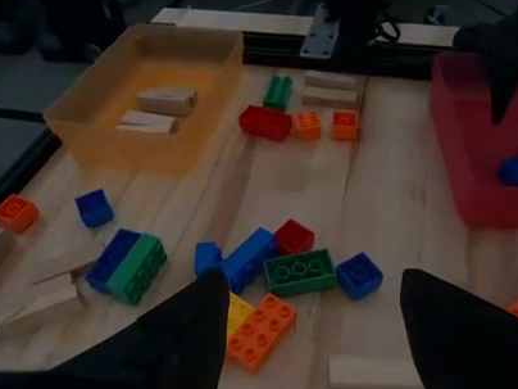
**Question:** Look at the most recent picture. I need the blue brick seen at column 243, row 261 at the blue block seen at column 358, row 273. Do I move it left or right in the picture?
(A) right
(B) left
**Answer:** A

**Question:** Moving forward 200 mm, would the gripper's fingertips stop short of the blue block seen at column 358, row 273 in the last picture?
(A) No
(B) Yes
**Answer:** B

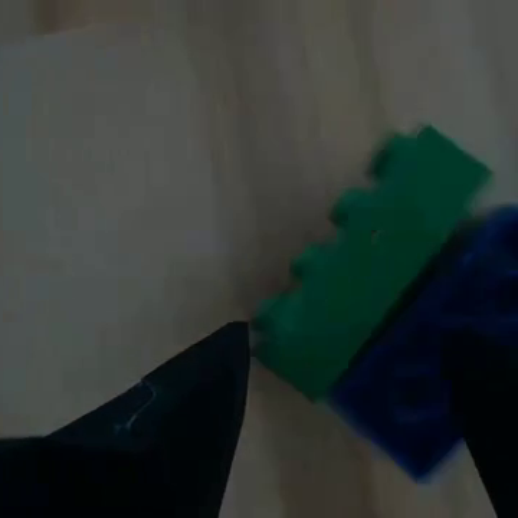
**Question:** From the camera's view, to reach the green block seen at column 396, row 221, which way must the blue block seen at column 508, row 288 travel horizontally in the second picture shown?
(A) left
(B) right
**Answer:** A

